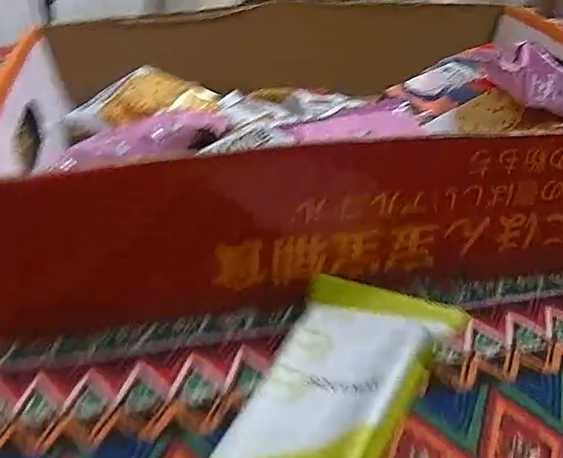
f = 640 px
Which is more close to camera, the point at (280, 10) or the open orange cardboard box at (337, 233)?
The open orange cardboard box at (337, 233)
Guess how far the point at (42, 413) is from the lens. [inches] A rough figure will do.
Roughly 8 inches
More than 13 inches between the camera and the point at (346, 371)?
No
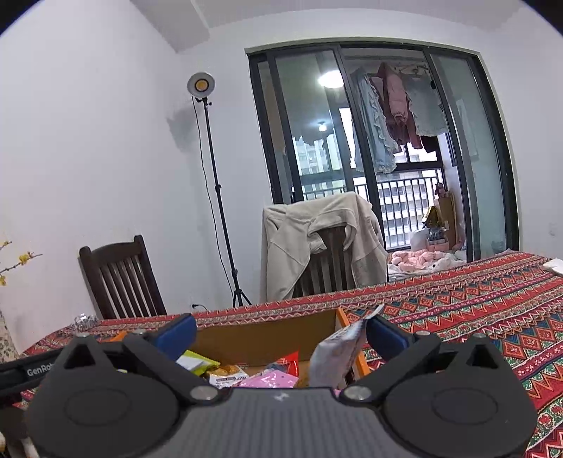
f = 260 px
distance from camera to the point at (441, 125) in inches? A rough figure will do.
Roughly 90 inches
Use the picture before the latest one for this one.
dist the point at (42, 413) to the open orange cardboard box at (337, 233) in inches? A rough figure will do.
Roughly 5 inches
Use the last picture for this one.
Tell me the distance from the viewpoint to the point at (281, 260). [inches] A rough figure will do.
Roughly 43 inches
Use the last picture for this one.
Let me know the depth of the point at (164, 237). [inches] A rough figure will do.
Roughly 53 inches
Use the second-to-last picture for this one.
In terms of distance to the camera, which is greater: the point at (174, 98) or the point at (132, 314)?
The point at (174, 98)
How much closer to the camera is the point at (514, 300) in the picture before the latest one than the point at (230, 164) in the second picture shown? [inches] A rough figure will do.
59 inches
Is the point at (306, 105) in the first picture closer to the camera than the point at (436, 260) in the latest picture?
Yes
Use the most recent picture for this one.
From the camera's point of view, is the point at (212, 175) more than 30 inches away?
Yes
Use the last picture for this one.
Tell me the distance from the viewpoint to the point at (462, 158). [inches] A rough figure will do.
Roughly 69 inches
